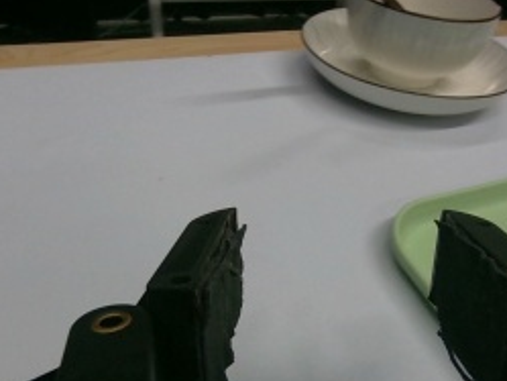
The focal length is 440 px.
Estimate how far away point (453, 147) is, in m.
0.32
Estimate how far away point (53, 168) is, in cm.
25.2
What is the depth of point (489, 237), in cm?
9.0
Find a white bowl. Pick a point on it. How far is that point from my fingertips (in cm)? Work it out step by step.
Where the fingertips would meet: pixel (335, 259), depth: about 11.4 cm
White bowl: pixel (418, 41), depth: about 30.5 cm
Forward = object depth - fingertip depth = 30.5 - 11.4 = 19.1 cm
Right of the fingertips: about 7.4 cm
Down from the fingertips: about -13.8 cm
Total distance = sqrt(forward^2 + right^2 + down^2) = sqrt(19.1^2 + 7.4^2 + (-13.8)^2) = 24.7 cm
